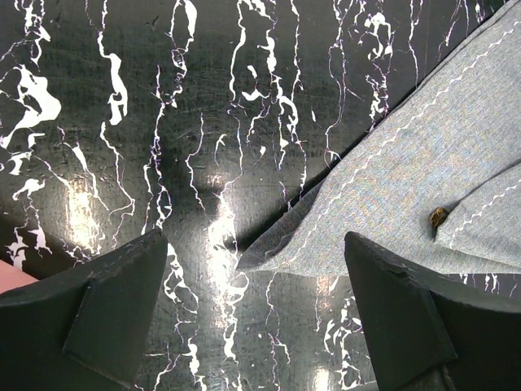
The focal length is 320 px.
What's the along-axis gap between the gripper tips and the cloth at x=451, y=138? About 199 millimetres.
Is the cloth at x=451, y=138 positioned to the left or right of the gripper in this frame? Right.
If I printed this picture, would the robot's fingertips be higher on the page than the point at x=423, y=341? Yes.
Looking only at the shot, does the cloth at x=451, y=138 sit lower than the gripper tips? No.
